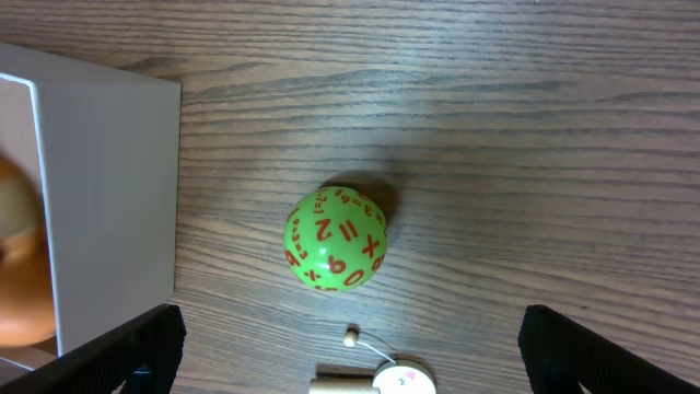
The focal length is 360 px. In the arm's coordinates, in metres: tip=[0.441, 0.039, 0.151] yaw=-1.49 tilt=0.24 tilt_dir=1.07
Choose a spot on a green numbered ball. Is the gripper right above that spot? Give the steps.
Green numbered ball: at (336, 220)
Spot straight below the gripper: (394, 180)
Offset right in the picture ≈ -0.027 m
Offset up in the picture ≈ -0.010 m
Picture right, in the arm's axes = (cos(yaw), sin(yaw)) = (cos(-1.49), sin(-1.49)) = (0.081, -0.997)
Picture up, in the arm's axes = (-sin(yaw), cos(yaw)) = (0.997, 0.081)
Move = offset right * picture right + offset up * picture up = -0.027 * (0.081, -0.997) + (-0.010) * (0.997, 0.081) = (-0.012, 0.026) m
New position = tip + move = (0.441, 0.039) + (-0.012, 0.026) = (0.429, 0.065) m
Length of the move = sqrt((-0.012)^2 + 0.026^2) = 0.029 m
Lined up (within 0.02 m)? 0.029 >= 0.02, so no
